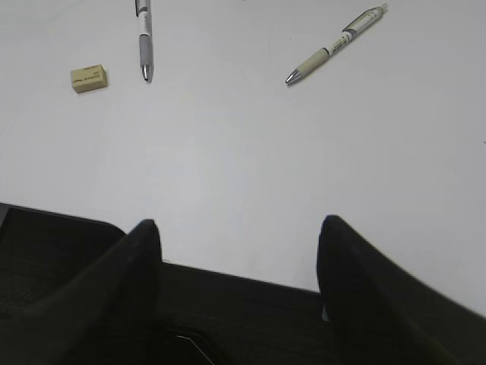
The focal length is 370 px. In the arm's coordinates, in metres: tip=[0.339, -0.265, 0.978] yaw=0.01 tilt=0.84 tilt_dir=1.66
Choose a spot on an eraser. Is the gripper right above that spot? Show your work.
Eraser: at (86, 79)
Spot straight below the gripper: (265, 319)
Offset right in the image: about -0.166 m
Offset up in the image: about 0.211 m
Image right, in the arm's axes = (cos(yaw), sin(yaw)) = (cos(0.01), sin(0.01)) = (1.000, 0.010)
Image up, in the arm's axes = (-sin(yaw), cos(yaw)) = (-0.010, 1.000)
Move = offset right * image right + offset up * image up = -0.166 * (1.000, 0.010) + 0.211 * (-0.010, 1.000) = (-0.168, 0.209) m
New position = tip + move = (0.339, -0.265) + (-0.168, 0.209) = (0.171, -0.056) m
Distance to move = sqrt((-0.168)^2 + 0.209^2) = 0.268 m
Lined up (within 0.02 m)? 0.268 >= 0.02, so no
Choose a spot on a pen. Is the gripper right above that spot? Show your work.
Pen: at (373, 14)
Spot straight below the gripper: (265, 319)
Offset right in the image: about 0.132 m
Offset up in the image: about 0.281 m
Image right, in the arm's axes = (cos(yaw), sin(yaw)) = (cos(0.01), sin(0.01)) = (1.000, 0.010)
Image up, in the arm's axes = (-sin(yaw), cos(yaw)) = (-0.010, 1.000)
Move = offset right * image right + offset up * image up = 0.132 * (1.000, 0.010) + 0.281 * (-0.010, 1.000) = (0.129, 0.282) m
New position = tip + move = (0.339, -0.265) + (0.129, 0.282) = (0.468, 0.017) m
Distance to move = sqrt(0.129^2 + 0.282^2) = 0.310 m
Lined up (within 0.02 m)? 0.310 >= 0.02, so no
